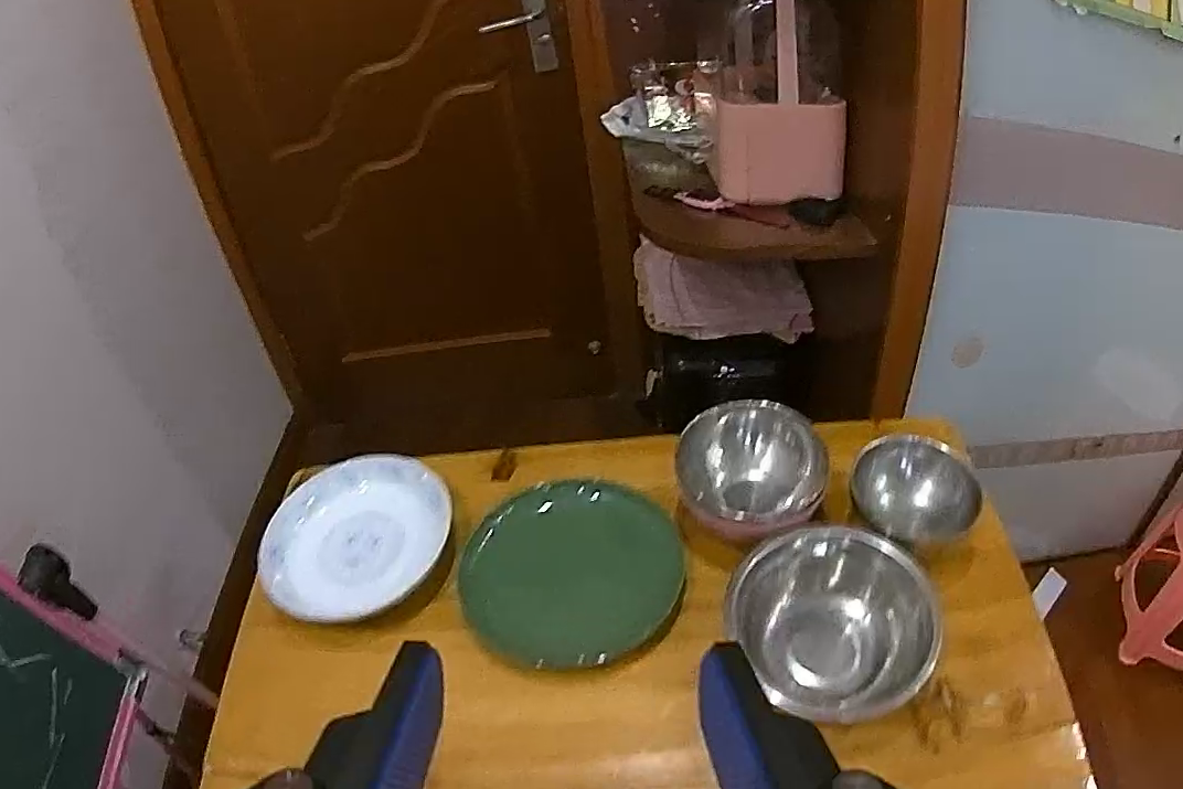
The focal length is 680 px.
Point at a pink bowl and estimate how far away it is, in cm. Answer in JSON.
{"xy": [749, 467], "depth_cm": 53.0}
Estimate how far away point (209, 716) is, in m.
1.177
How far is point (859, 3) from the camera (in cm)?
59.6
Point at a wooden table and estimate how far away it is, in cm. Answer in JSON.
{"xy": [624, 780], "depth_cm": 41.1}
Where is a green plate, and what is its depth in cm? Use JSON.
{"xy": [571, 571], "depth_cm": 52.5}
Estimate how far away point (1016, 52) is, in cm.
50.2
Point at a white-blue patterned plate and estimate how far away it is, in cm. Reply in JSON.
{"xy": [353, 536], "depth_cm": 57.9}
